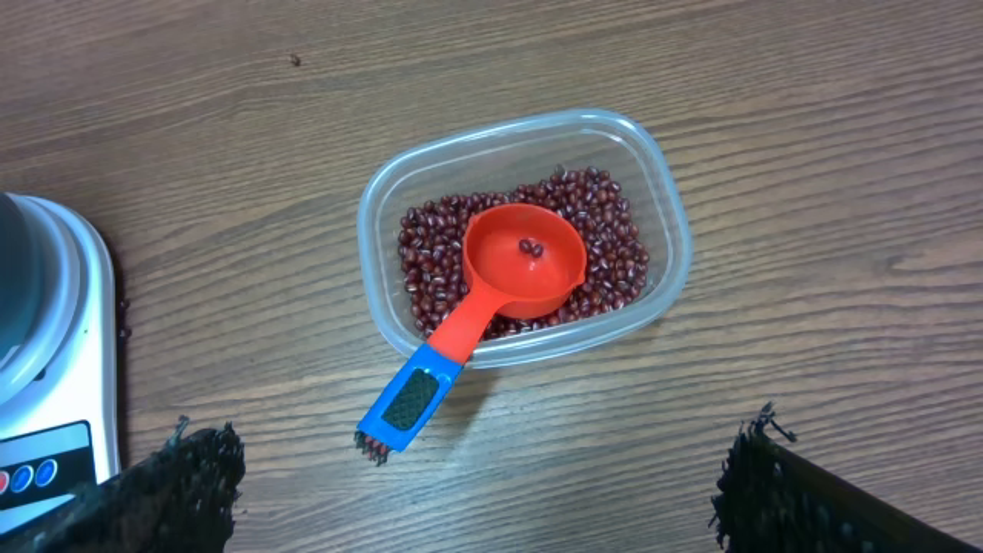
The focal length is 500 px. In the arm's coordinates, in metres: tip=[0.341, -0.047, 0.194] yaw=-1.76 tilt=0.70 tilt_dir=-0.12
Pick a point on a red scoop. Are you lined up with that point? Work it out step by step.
Red scoop: pixel (522, 264)
Going straight down, the gripper lands at: (508, 426)
Gap right in the picture ~ 0.010 m
Gap up in the picture ~ 0.088 m
Picture right, in the arm's axes = (cos(yaw), sin(yaw)) = (cos(-1.76), sin(-1.76)) = (-0.188, -0.982)
Picture up, in the arm's axes = (-sin(yaw), cos(yaw)) = (0.982, -0.188)
Move = gap right * picture right + gap up * picture up = 0.010 * (-0.188, -0.982) + 0.088 * (0.982, -0.188) = (0.085, -0.026) m
Goal = tip + move = (0.341, -0.047) + (0.085, -0.026) = (0.426, -0.073) m
Length of the move = sqrt(0.085**2 + (-0.026)**2) = 0.089 m
Lined up (within 0.02 m)? 0.089 >= 0.02, so no
